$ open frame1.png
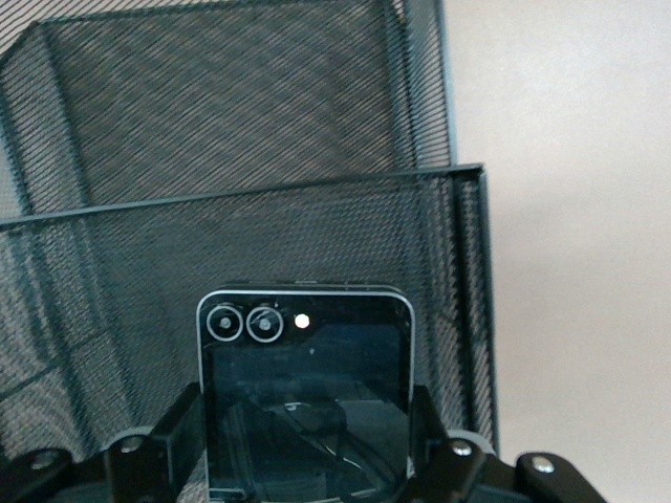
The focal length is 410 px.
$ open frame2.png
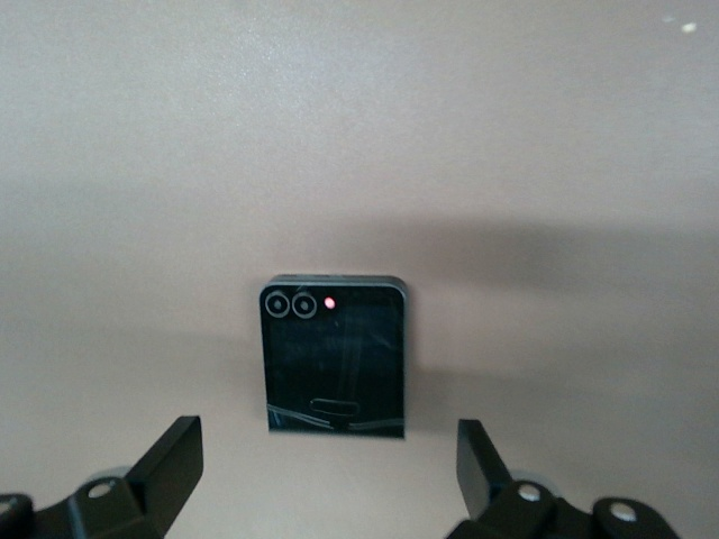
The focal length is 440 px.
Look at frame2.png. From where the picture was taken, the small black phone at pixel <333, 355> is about two hundred fourteen millimetres away.
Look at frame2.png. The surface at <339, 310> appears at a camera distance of two hundred eight millimetres.
